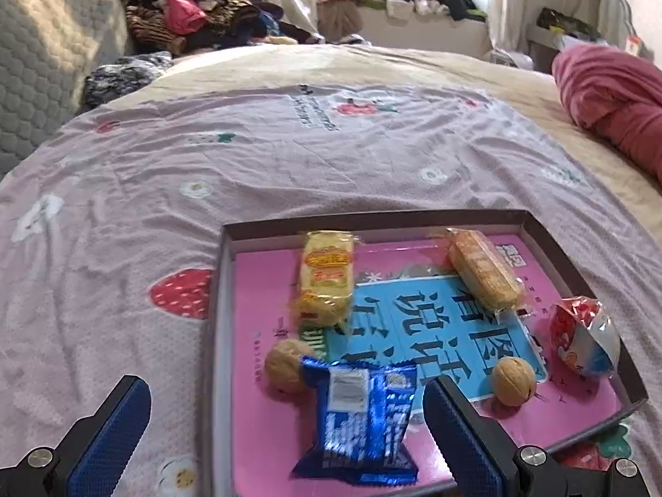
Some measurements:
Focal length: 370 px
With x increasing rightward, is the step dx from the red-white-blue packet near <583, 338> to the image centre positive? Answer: no
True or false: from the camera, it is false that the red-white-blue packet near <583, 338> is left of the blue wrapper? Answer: true
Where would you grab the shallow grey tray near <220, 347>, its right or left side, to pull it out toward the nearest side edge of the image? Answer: left
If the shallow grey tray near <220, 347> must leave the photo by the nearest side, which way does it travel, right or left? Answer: left
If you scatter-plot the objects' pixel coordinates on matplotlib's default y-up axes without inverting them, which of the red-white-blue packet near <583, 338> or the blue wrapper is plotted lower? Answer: the red-white-blue packet
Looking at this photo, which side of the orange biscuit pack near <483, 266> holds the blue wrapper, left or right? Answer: left
